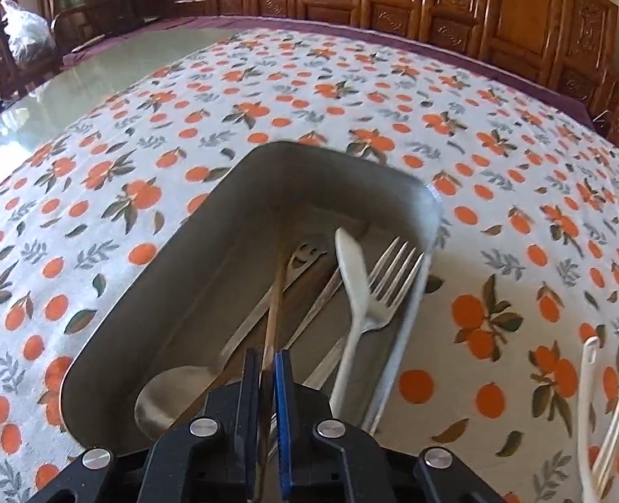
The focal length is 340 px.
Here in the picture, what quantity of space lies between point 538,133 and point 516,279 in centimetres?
30.0

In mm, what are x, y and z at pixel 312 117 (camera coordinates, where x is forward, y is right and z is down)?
(350, 5, -144)

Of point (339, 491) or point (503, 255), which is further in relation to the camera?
point (503, 255)

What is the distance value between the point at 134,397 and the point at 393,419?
0.452 feet

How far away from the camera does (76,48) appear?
41.88 inches

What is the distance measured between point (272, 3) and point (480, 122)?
1215mm

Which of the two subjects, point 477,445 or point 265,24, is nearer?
point 477,445

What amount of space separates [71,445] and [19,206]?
0.267m

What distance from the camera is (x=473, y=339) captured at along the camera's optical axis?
0.192m

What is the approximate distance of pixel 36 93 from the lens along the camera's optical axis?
1.641 feet

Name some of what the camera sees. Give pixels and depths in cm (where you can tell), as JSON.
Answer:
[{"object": "metal spoon", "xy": [174, 397], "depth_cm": 14.6}, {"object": "metal fork", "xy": [386, 285], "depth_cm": 20.2}, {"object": "white plastic utensil", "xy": [352, 269], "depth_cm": 18.2}, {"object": "thin wooden chopstick", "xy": [275, 302]}, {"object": "grey metal tray", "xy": [168, 263], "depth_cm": 16.3}]

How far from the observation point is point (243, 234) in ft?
0.767

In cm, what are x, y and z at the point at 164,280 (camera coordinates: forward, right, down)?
(16.3, -7.4, 1.4)

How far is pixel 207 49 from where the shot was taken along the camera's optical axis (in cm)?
53.6

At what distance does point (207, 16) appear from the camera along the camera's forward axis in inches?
50.76

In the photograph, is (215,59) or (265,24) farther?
(265,24)

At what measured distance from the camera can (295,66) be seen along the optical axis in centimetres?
45.9

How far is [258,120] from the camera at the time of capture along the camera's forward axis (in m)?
0.343
